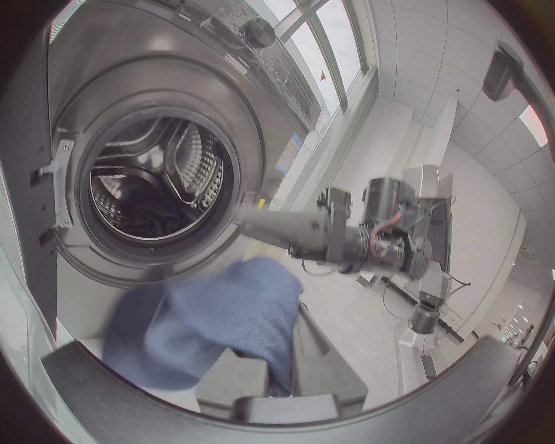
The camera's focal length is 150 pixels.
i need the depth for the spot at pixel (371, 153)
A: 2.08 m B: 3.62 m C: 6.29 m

A

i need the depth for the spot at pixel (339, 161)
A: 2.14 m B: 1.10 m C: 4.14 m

A

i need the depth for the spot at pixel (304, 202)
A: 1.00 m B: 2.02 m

B

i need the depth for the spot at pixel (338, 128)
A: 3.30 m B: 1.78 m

B

